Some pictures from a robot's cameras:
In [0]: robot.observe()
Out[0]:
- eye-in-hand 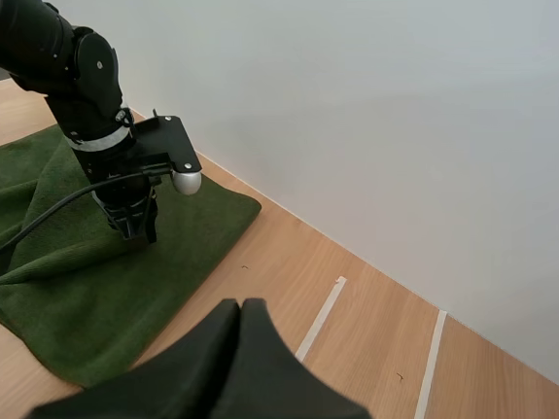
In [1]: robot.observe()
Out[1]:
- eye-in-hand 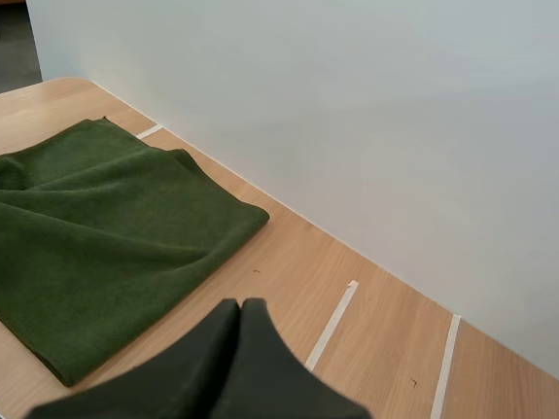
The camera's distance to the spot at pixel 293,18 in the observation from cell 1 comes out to 18.8 inches.
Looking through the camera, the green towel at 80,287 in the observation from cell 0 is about 17.2 inches away.
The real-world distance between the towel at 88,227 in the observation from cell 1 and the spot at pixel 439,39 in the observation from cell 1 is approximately 19.0 inches.
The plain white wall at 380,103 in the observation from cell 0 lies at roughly 18.7 inches from the camera.
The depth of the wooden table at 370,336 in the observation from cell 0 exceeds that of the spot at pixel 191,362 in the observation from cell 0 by 17.6 inches.
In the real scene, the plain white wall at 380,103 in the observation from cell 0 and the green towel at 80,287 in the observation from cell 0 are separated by 16.7 inches, point to point.
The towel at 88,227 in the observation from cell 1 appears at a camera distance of 19.6 inches.
